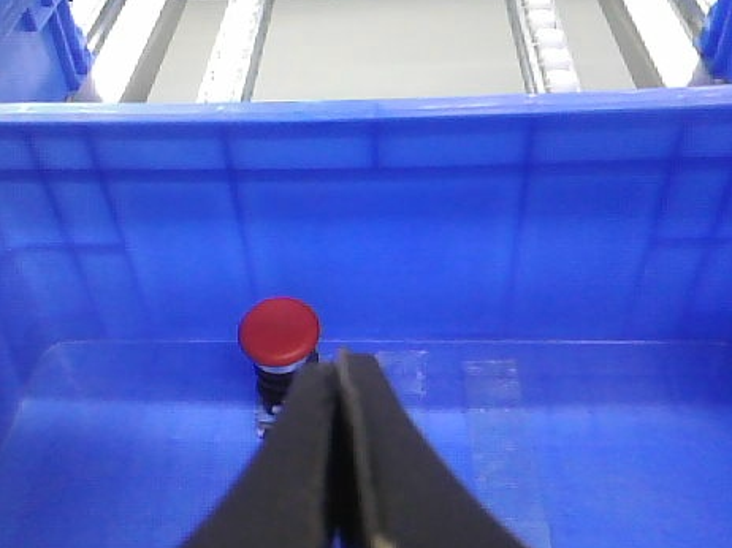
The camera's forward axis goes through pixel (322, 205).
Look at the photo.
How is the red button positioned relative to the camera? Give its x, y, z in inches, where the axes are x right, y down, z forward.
(-0.8, 2.3, 14.5)
